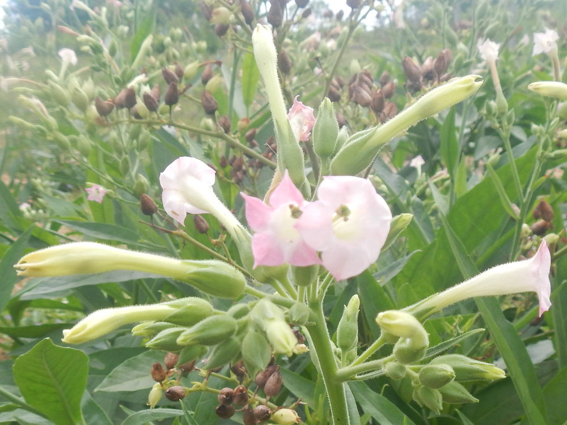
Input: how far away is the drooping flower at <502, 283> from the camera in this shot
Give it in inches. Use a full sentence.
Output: The drooping flower at <502, 283> has a depth from the camera of 7.4 inches.
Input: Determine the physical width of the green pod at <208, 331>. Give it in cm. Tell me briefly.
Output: The width of the green pod at <208, 331> is 0.6 centimetres.
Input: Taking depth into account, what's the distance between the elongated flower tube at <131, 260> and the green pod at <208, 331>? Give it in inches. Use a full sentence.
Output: The elongated flower tube at <131, 260> and the green pod at <208, 331> sit about 1.1 inches from each other.
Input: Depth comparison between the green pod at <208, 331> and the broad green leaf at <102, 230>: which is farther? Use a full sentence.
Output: Seen from the camera, of the green pod at <208, 331> and the broad green leaf at <102, 230> the further one is the broad green leaf.
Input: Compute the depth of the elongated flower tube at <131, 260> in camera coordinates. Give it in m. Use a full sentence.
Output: Relative to the camera, the elongated flower tube at <131, 260> sits at a depth of 0.184 metres.
